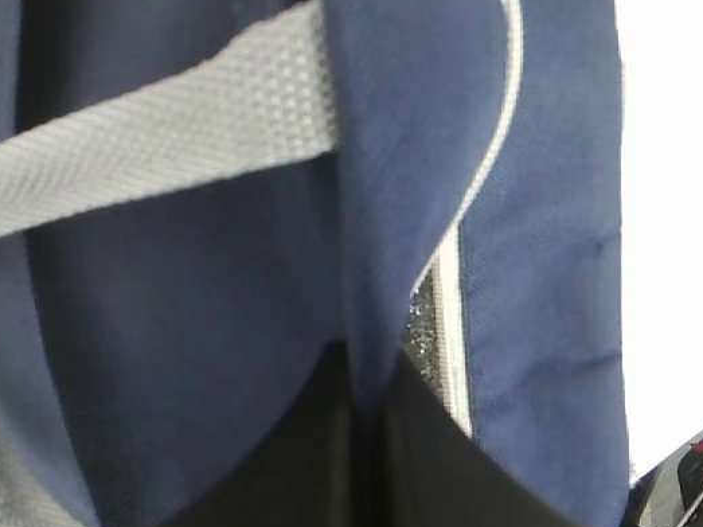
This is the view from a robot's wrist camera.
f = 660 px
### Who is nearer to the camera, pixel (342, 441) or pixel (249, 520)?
Pixel (249, 520)

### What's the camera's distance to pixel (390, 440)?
8.7 cm

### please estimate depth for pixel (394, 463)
8.2 cm

